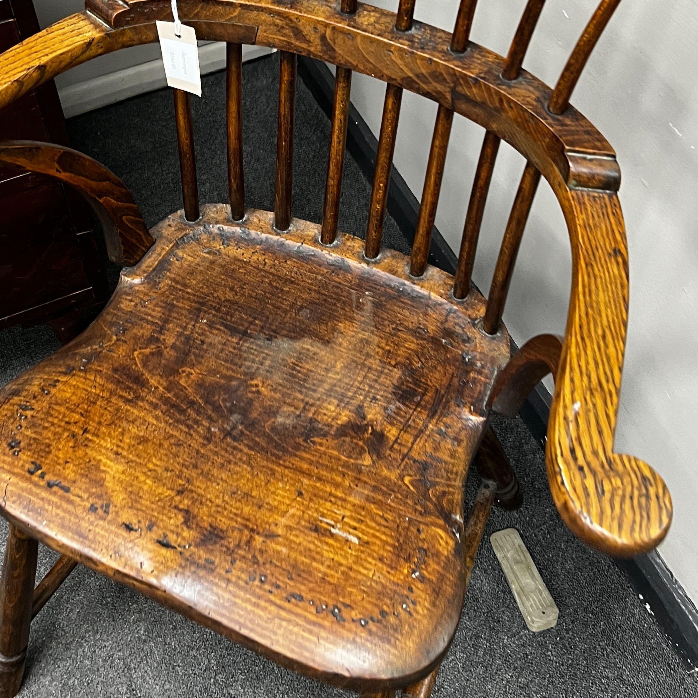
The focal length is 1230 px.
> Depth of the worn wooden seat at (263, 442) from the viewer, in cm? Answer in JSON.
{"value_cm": 126.5}
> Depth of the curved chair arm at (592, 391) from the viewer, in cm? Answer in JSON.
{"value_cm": 99.9}
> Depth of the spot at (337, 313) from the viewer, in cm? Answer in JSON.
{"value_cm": 139.9}
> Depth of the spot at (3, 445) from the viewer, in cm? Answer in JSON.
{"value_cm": 123.4}
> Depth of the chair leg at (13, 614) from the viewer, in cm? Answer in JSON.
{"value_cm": 147.6}
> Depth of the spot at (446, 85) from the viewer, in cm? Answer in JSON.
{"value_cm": 125.5}
